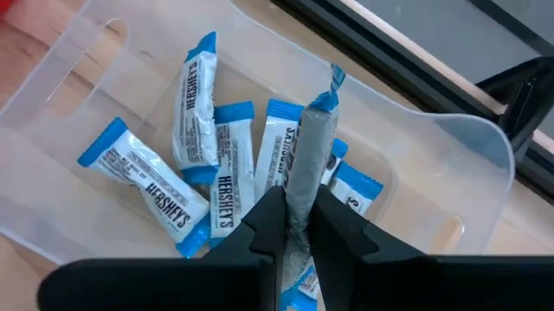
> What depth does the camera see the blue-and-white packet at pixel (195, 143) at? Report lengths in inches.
6.6 inches
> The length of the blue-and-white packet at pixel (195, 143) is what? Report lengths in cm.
8.9 centimetres
